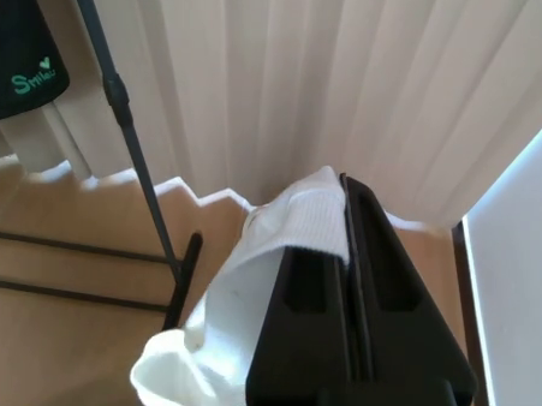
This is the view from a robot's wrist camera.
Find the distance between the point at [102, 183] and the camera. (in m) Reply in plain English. The distance from the camera to the point at [102, 183] is 1.592m.
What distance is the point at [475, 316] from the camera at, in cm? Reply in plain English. The point at [475, 316] has a depth from the camera of 127.5cm.
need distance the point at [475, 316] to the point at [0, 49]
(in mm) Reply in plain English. The point at [0, 49] lies at a distance from the point at [475, 316] of about 1478mm.
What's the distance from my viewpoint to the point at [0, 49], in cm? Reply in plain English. Relative to the camera, the point at [0, 49] sits at a depth of 81.0cm.
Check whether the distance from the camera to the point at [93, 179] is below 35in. no
